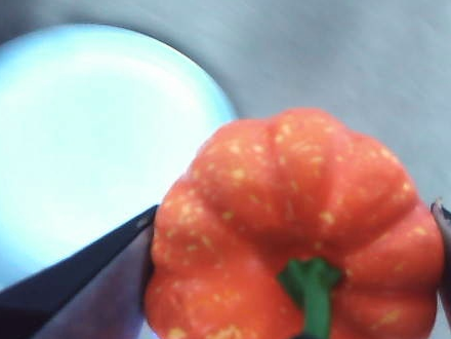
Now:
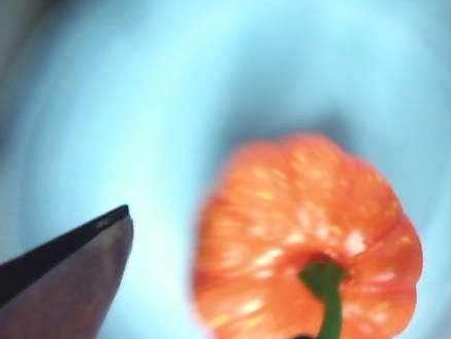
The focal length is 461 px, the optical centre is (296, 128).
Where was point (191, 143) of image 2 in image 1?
[53, 146]
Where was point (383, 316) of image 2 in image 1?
moved
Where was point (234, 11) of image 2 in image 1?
[73, 71]
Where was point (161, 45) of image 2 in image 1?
[30, 92]
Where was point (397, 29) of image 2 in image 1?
[167, 76]
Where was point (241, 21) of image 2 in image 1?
[78, 76]
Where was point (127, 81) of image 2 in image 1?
[11, 114]
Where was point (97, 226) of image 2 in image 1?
on the gripper
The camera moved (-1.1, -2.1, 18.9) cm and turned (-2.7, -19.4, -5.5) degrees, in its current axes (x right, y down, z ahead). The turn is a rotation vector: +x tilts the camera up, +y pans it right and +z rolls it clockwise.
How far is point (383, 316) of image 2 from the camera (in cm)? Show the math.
Match in image 1: it moved, so can't triangulate
Estimated depth: about 14.0 cm
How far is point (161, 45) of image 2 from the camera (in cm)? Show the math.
Match in image 1: (30, 92)
Lens distortion: small
Corrected for the turn = (30, 92) rotated by (2.7, 19.4, 5.5) degrees = (214, 60)
Shift in x = 214 - 161 = 53 px
Pixels from centre = 214 - 296 = -82 px
Depth = (focal length * move right - pixels from centre * move ahead) / shift = (461 * (-1.1) - (-82) * 18.9) / 53 = (-507.1 - (-1549.8)) / 53 = 1042.7 / 53 = 19.7 cm
